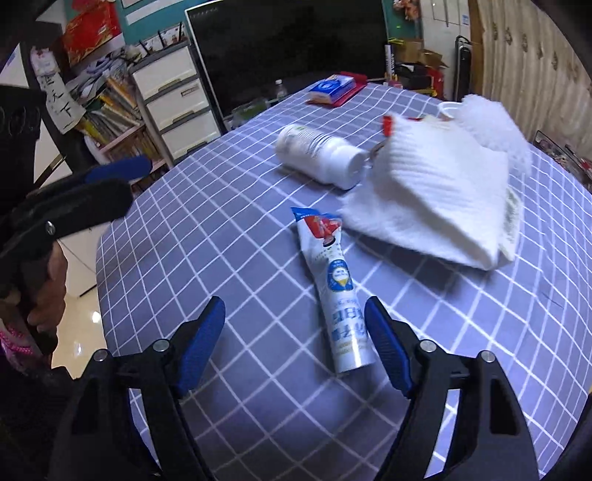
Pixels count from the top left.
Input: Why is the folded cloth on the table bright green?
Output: It isn't green; it's white.
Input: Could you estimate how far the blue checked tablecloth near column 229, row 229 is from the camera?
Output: 217 millimetres
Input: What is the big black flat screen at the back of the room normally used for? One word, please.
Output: Watching
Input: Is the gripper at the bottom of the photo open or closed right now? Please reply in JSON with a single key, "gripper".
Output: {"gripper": "open"}
